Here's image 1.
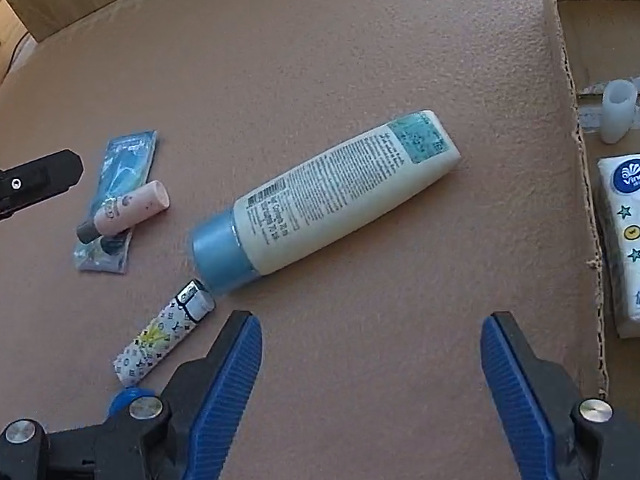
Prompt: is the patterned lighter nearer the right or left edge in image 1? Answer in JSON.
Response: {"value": "left"}

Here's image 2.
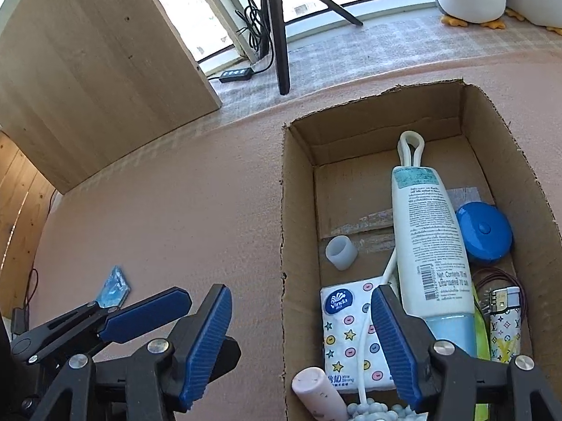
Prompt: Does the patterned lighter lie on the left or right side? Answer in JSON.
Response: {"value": "right"}

